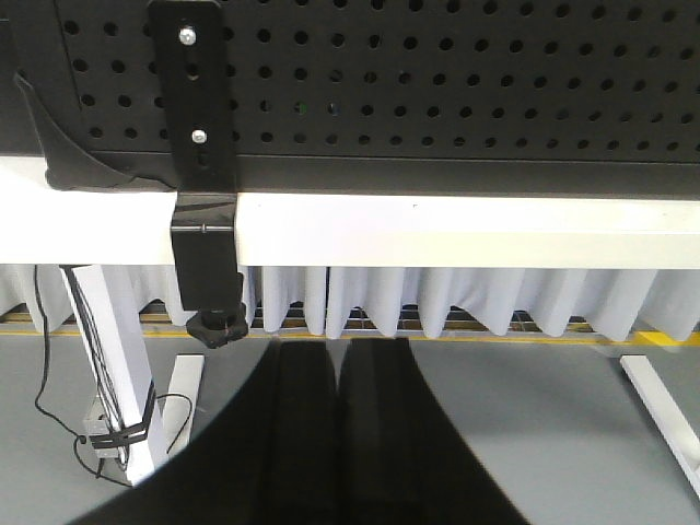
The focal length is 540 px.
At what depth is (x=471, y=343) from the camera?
136.5 cm

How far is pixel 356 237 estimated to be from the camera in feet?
0.883

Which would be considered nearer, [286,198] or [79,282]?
[286,198]

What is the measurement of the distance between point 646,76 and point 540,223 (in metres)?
0.083

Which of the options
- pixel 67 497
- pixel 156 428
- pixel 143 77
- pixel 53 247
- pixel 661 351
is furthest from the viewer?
pixel 661 351

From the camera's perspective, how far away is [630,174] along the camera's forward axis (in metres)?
0.288

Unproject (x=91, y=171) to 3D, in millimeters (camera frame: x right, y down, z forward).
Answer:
(-121, -33, 267)

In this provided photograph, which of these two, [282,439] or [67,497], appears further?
[67,497]

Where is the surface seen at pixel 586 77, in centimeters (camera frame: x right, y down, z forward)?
(11.6, -7.5, 25.1)

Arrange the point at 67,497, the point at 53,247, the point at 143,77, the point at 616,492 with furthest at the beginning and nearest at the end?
the point at 616,492, the point at 67,497, the point at 53,247, the point at 143,77

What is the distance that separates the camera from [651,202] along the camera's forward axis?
0.972 feet

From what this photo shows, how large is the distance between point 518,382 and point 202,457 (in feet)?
4.328

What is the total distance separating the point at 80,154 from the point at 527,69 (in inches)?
8.43

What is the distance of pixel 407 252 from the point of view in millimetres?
276

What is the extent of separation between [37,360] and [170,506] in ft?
4.528

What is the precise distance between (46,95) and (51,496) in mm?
1008

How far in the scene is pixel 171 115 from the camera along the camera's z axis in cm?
24.7

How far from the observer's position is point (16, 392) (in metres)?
1.175

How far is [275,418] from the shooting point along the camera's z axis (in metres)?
0.084

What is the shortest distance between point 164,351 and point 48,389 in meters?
0.249

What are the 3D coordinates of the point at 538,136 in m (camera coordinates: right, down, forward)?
(0.100, -0.051, 0.269)

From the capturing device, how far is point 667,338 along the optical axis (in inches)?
56.03

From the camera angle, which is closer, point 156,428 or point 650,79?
point 650,79
